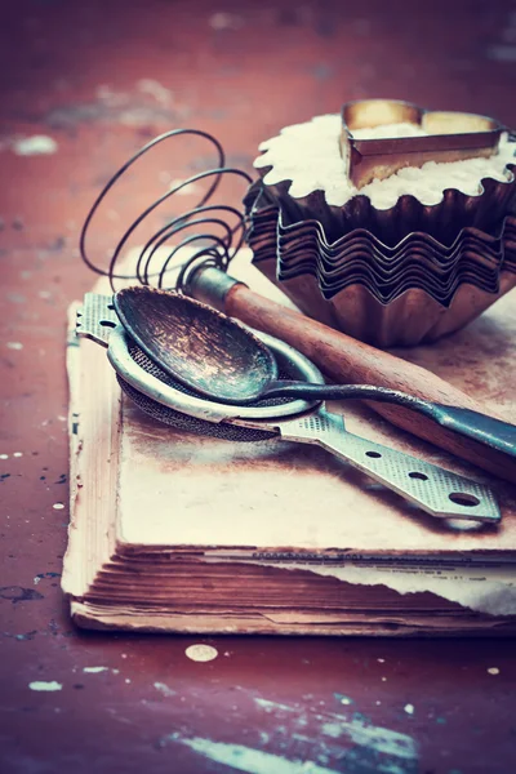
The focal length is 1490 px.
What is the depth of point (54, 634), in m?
0.448
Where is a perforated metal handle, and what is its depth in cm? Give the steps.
Location: (396, 471)
Edge pixels: (283, 422), (499, 517)
Size in pixels = sqrt((499 - 283)^2 + (517 - 422)^2) = 236 px
Actual size: about 7.4 cm
Distance = focal length * actual size / size in pixels = 1490 * 7.4 / 236 = 46.7 cm
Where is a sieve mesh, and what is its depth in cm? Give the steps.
Location: (192, 421)
Edge pixels: (119, 383), (271, 437)
Size in pixels = sqrt((271 - 119)^2 + (437 - 383)^2) = 161 px
Actual size: about 5.2 cm
Distance = focal length * actual size / size in pixels = 1490 * 5.2 / 161 = 48.1 cm
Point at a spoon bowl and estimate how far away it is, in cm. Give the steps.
Location: (196, 345)
Edge pixels: (115, 296), (267, 386)
Size in pixels = sqrt((267 - 115)^2 + (386 - 296)^2) = 177 px
Actual size: about 6.1 cm
Distance = focal length * actual size / size in pixels = 1490 * 6.1 / 177 = 51.4 cm
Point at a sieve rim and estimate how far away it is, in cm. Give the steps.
Location: (203, 403)
Edge pixels: (112, 367), (319, 403)
Size in pixels = sqrt((319 - 112)^2 + (403 - 367)^2) = 210 px
Actual size: about 6.7 cm
Distance = focal length * actual size / size in pixels = 1490 * 6.7 / 210 = 47.5 cm
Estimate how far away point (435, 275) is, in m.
0.515
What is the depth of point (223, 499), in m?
0.463
